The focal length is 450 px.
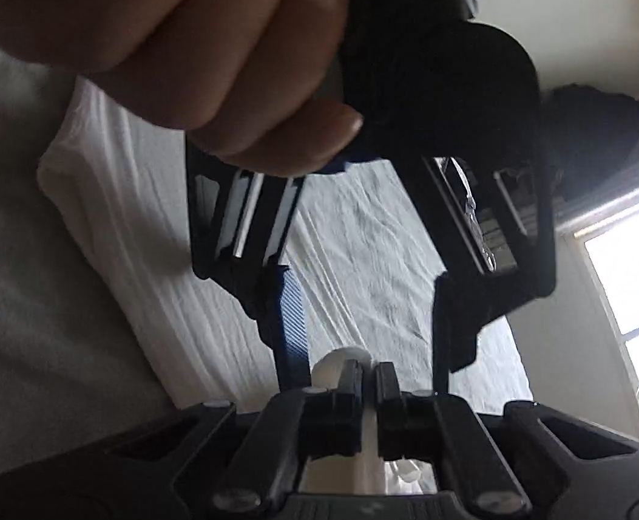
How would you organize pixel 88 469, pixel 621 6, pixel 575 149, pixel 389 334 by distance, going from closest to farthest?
pixel 88 469
pixel 389 334
pixel 621 6
pixel 575 149

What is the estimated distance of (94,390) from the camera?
0.421ft

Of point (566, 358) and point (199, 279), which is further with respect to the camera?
point (566, 358)

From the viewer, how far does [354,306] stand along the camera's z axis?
1.110ft

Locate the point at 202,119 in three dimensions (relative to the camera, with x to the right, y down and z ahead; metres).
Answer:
(-0.023, -0.027, 0.084)

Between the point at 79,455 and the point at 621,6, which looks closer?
the point at 79,455

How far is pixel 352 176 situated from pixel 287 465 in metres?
0.420

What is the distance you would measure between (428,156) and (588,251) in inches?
111.65

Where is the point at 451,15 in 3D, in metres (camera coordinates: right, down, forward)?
(0.035, -0.069, 0.109)

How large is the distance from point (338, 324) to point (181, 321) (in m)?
0.134

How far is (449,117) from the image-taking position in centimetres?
11.9

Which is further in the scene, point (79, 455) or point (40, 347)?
point (40, 347)

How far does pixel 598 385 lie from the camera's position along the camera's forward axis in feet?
6.810

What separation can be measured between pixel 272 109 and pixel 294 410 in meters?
0.062

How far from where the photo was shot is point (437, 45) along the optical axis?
0.112 metres

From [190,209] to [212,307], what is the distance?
47mm

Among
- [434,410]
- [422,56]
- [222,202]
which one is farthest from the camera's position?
[222,202]

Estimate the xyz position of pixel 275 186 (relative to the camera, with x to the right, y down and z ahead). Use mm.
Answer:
(-16, -26, 158)

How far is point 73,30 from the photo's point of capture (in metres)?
0.062

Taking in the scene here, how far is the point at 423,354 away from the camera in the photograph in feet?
1.460

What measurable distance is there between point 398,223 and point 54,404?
0.488 m

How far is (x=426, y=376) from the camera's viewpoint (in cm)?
42.7

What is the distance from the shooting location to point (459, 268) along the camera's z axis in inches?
5.35
